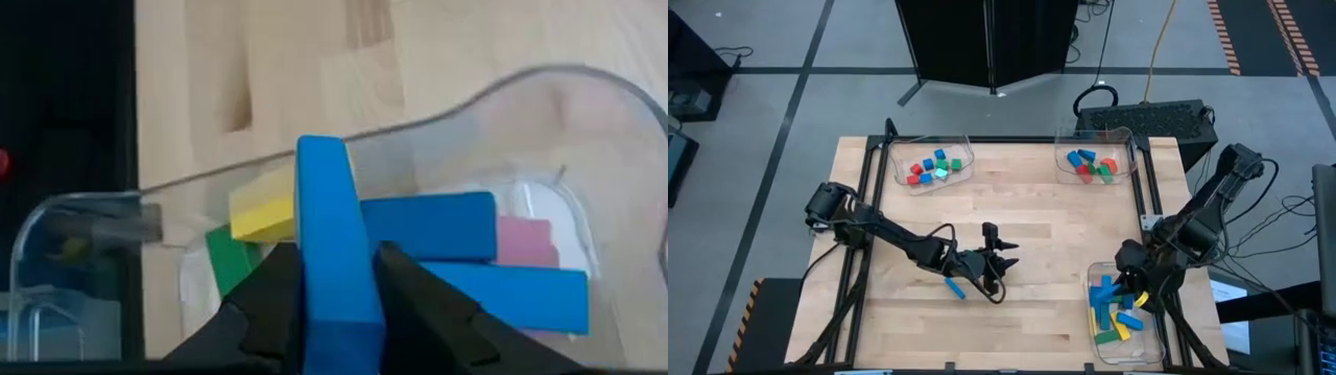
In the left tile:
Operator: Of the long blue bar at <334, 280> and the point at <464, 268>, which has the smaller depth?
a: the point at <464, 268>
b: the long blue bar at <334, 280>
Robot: b
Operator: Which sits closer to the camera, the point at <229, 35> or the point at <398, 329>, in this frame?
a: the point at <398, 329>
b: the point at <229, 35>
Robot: a
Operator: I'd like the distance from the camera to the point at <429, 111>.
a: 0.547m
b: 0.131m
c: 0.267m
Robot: c
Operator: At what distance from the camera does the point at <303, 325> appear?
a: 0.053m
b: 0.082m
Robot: b
